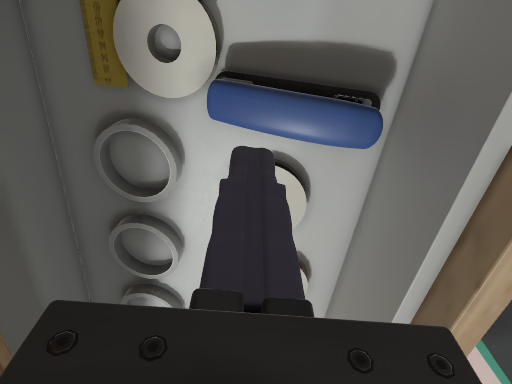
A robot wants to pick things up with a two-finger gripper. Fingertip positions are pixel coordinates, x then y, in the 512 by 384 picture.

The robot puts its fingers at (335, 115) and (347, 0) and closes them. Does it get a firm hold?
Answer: No

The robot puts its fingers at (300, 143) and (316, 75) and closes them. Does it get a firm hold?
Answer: Yes

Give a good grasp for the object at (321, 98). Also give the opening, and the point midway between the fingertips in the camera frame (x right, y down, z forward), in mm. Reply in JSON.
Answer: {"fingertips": [[286, 141], [298, 72]], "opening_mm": 58, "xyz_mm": [30, -70, 262]}

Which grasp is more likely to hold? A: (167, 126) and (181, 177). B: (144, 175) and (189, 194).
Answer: B

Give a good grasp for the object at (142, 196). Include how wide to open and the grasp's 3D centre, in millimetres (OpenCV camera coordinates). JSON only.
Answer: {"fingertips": [[157, 176], [178, 196]], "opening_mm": 32, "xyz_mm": [-98, -6, 348]}

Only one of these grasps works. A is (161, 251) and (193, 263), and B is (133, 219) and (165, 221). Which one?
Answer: A

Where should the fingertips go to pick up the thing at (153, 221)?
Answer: [[165, 254], [186, 267]]

